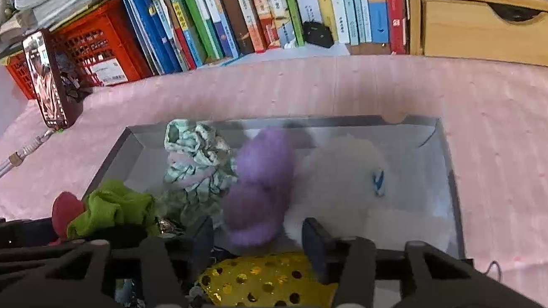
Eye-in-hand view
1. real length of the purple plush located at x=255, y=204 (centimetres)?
7.6 centimetres
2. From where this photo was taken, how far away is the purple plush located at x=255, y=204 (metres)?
0.179 metres
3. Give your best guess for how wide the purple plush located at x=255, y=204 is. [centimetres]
3.3 centimetres
